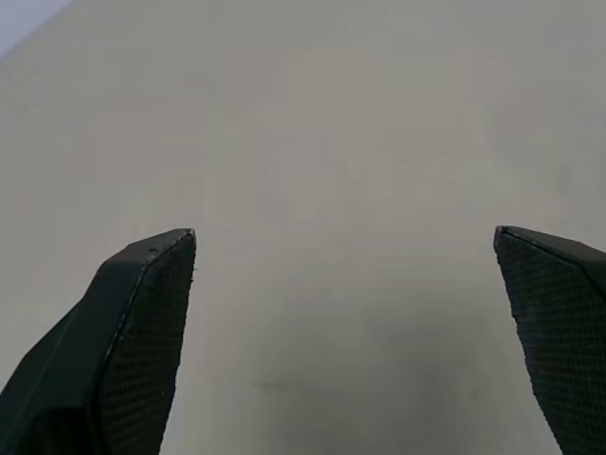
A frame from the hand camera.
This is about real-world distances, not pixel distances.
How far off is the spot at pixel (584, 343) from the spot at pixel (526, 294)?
about 19 mm
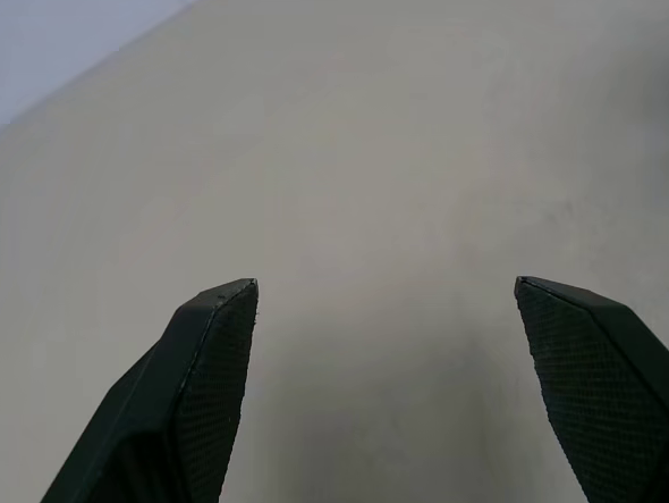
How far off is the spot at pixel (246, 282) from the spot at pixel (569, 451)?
about 71 mm
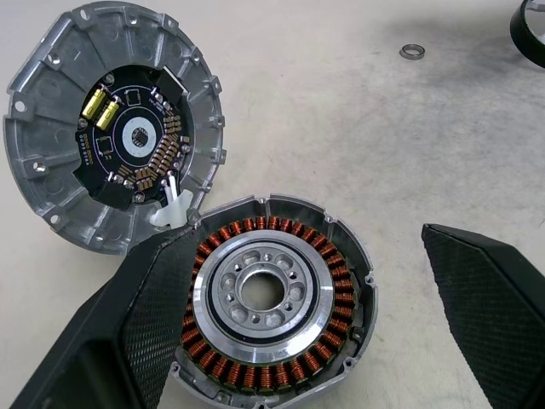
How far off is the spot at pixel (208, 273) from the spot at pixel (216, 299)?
about 13 mm
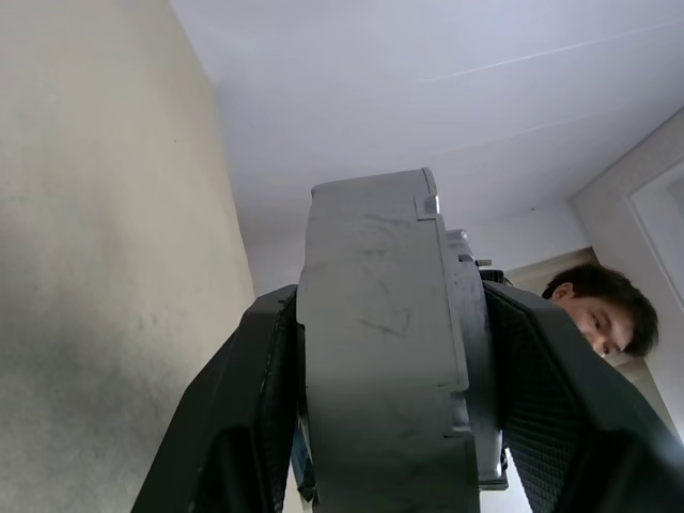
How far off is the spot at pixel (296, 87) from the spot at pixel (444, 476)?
about 831 mm
